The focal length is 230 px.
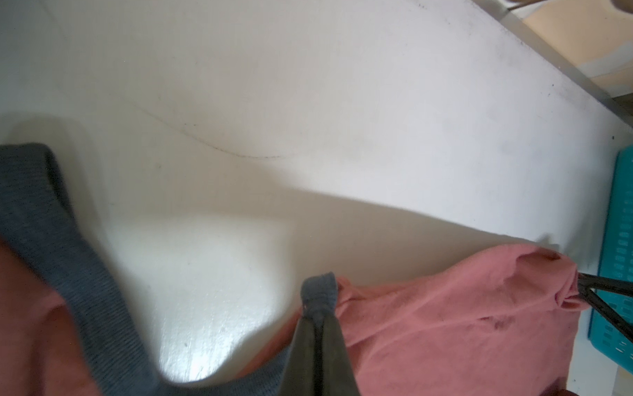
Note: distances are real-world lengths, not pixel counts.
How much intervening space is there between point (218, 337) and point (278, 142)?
0.354 ft

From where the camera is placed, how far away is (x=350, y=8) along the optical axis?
144 mm

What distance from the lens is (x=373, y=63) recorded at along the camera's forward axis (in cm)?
15.4

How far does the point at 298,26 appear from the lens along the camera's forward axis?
0.13 meters

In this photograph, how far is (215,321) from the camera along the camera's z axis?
130 mm

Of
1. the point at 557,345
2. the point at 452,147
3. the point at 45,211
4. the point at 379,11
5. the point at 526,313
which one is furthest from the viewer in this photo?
the point at 557,345

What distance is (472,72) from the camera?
0.19 metres

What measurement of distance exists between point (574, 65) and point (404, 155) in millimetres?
297

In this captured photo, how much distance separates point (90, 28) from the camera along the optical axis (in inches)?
3.86

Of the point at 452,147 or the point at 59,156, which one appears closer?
the point at 59,156

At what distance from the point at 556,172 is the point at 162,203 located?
1.261 ft

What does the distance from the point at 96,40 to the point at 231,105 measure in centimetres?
5.6

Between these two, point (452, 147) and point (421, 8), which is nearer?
point (421, 8)

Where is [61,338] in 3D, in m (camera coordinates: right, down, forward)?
(-0.106, 0.055, 0.098)

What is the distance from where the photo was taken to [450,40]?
0.18 meters

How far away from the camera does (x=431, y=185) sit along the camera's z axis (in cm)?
18.5

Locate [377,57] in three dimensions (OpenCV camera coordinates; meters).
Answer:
(0.041, -0.087, 0.155)

